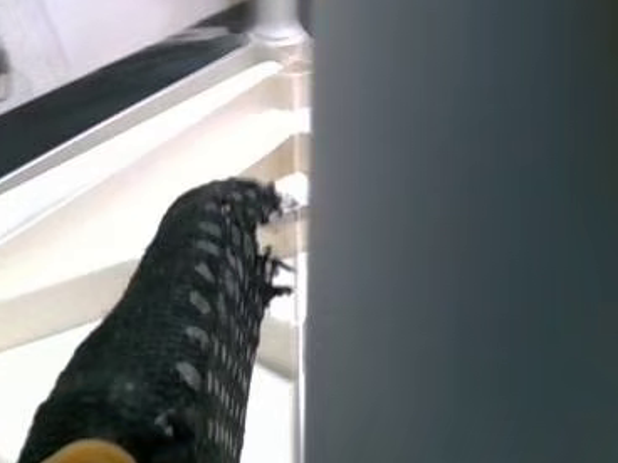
> Can you tell how far point (568, 161) is from the camera? (in inches)
around 1.7 inches
> farther from camera: the leg @ (581, 170) than point (158, 418)?
nope
> Estimate the distance between the camera and point (566, 426). (in inches)
around 2.2 inches
> What's the depth to point (361, 411)? (in inches)
around 2.4 inches
> How far does the camera sit from point (570, 198)? (in inches)
around 1.8 inches
> Any idea how far the leg @ (581, 170) is from point (190, 331)? (in inches)
around 1.7 inches
> How far away does point (190, 331) sit from the point where this was shot? (in inches)
around 2.8 inches
